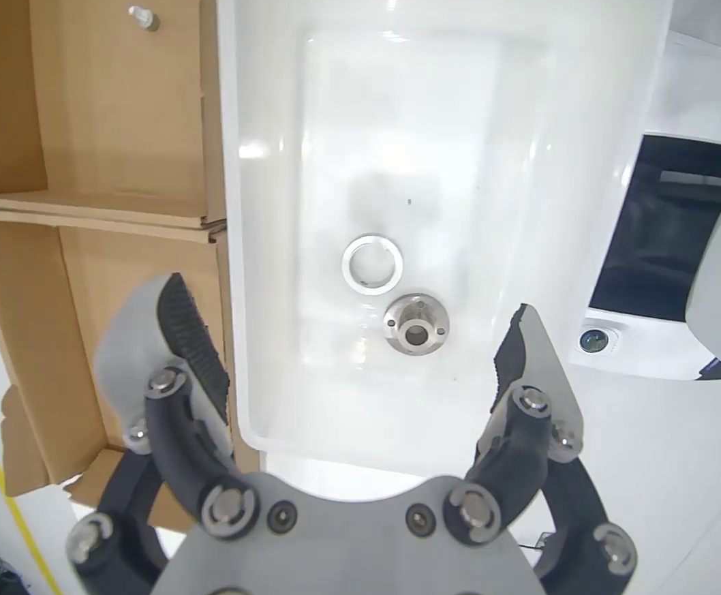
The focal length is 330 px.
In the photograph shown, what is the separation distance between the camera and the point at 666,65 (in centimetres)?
44.4

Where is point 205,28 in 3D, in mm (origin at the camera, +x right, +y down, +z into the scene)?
(-112, -194, 218)

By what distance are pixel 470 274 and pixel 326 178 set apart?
139mm

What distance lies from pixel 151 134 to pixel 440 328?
289 millimetres

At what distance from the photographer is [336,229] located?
0.266m

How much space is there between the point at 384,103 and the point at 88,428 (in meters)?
0.468

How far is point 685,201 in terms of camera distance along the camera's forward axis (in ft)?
1.650

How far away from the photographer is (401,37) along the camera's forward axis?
215 millimetres

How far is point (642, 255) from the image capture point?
543 millimetres

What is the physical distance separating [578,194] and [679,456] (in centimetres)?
136.3

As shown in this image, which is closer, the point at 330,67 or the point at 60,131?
the point at 330,67

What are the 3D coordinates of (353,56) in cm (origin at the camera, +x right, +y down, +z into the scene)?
(-0.5, -17.0, 22.2)

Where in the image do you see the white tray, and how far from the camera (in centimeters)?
(227, 96), 15.7 centimeters

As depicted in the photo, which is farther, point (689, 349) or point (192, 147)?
point (689, 349)

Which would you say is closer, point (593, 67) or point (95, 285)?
point (593, 67)

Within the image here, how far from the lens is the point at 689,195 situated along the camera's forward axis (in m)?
0.498

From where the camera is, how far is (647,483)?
1.069 meters

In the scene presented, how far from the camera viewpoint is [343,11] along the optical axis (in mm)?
209
